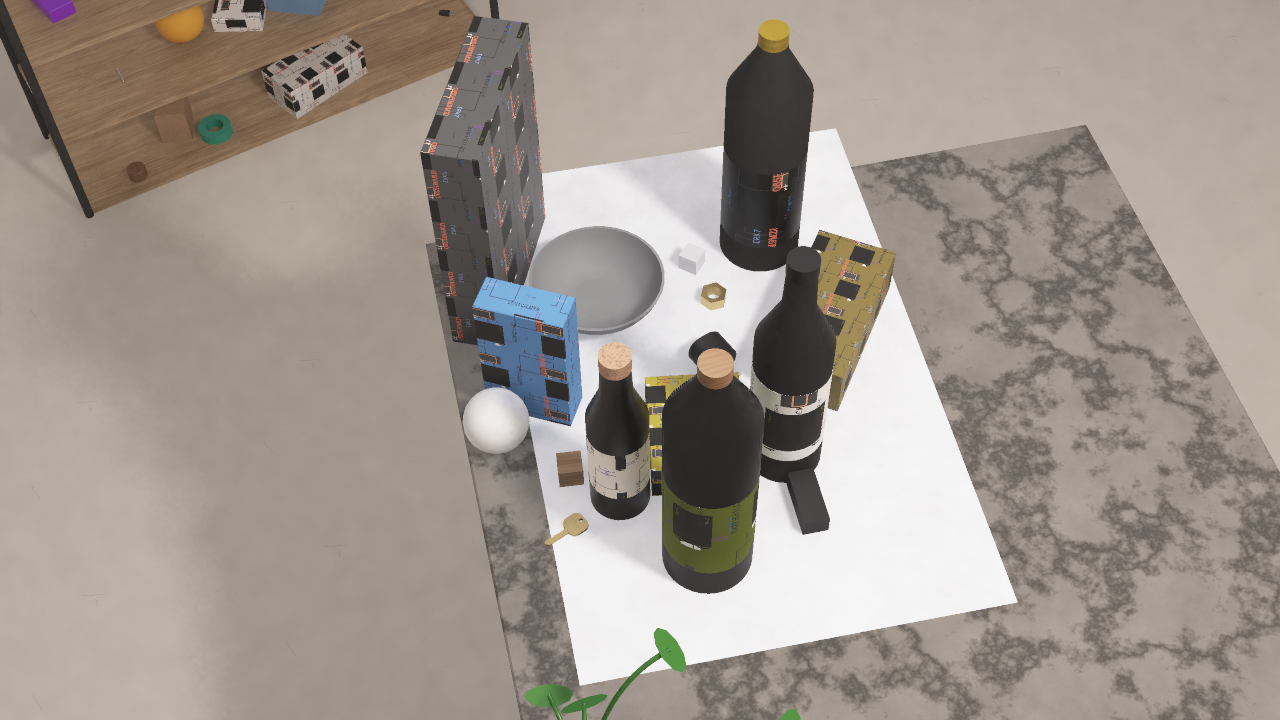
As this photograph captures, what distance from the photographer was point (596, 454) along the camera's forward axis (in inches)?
59.09

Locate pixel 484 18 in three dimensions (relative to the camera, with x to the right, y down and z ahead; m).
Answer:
(-0.154, -0.339, 1.593)

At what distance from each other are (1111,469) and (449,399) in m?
1.236

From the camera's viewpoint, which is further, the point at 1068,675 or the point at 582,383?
the point at 582,383

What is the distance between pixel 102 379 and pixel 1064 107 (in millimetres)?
1758

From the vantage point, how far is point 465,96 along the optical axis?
60.14 inches

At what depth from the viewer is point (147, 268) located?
274.1 cm

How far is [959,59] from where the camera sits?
302.5cm

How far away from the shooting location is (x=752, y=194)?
1.673 meters

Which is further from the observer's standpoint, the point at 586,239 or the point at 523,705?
the point at 586,239

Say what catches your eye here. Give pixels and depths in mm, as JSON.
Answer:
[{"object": "nut", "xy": [713, 291], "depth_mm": 1747}, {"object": "box", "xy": [485, 168], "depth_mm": 1508}]

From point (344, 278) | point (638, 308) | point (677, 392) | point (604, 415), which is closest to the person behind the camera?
point (677, 392)

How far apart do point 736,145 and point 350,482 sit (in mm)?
1086

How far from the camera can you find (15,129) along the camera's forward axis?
2.944 m

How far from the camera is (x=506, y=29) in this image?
5.193ft

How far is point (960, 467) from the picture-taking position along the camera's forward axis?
1.614 m

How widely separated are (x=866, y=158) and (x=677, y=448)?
162.6 centimetres

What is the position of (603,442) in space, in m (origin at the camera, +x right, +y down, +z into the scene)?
(-0.034, 0.076, 1.476)
